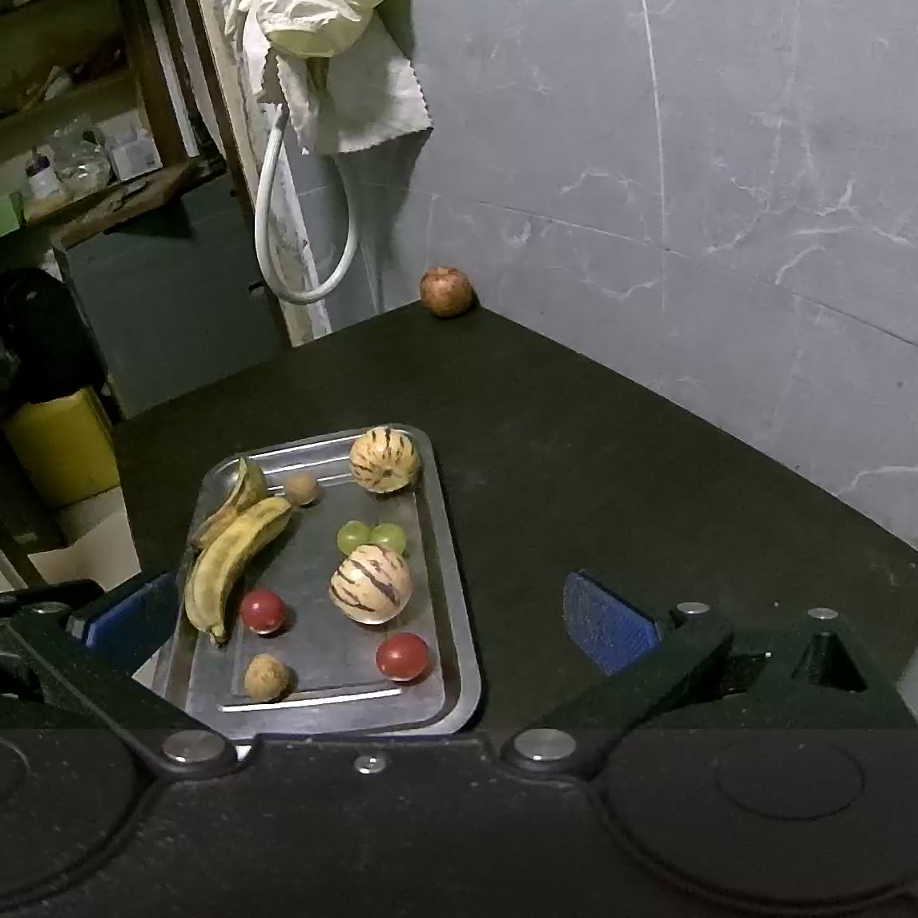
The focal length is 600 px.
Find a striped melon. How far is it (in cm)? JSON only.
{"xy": [370, 586], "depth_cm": 35.5}
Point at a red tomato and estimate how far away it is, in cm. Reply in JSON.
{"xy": [401, 659], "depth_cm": 33.1}
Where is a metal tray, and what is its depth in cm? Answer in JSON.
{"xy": [339, 691], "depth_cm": 34.5}
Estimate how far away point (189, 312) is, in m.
1.301
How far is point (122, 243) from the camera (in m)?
1.148
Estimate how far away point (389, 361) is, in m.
0.672
